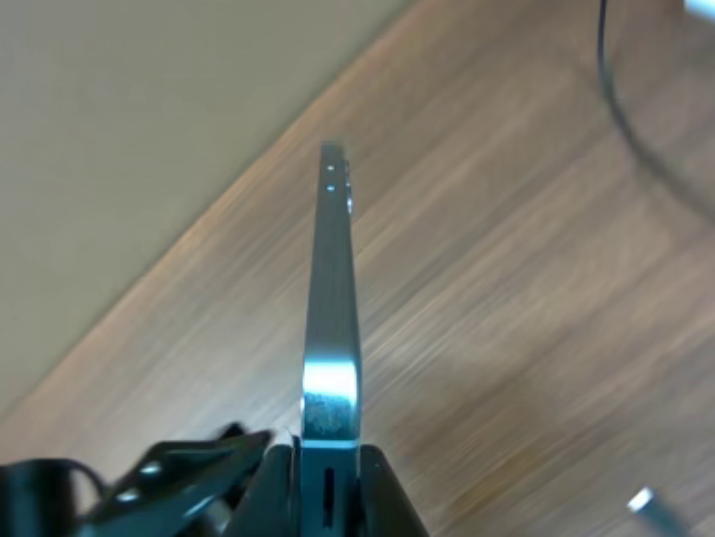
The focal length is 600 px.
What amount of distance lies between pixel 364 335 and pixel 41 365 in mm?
429

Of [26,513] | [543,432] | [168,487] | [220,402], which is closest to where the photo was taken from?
[168,487]

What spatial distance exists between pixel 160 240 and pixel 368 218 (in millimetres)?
252

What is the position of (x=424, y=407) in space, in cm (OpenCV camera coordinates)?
(5.2, 10.9, 48.1)

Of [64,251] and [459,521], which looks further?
[64,251]

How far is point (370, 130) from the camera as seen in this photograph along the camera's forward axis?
57.3cm

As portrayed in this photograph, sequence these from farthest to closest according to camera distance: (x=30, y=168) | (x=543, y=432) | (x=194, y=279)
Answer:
(x=194, y=279) > (x=30, y=168) > (x=543, y=432)

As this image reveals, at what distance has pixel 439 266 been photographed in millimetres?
505

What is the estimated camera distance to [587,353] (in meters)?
0.434

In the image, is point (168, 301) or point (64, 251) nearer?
point (64, 251)

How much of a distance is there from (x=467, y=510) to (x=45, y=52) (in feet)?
1.519

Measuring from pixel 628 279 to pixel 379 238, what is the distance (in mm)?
204

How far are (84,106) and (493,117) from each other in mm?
345

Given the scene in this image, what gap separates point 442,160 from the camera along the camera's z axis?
527mm

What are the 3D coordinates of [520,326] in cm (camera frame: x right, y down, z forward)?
(12.2, 4.3, 46.1)

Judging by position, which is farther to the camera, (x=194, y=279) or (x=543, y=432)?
(x=194, y=279)

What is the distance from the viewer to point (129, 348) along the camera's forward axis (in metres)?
0.659

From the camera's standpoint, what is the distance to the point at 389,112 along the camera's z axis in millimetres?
568

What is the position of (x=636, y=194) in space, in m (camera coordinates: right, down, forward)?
(0.202, -0.054, 0.445)

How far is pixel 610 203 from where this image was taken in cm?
45.1

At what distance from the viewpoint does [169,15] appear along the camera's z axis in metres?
0.471

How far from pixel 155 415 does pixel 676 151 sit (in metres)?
0.528

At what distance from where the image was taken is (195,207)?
0.645 metres
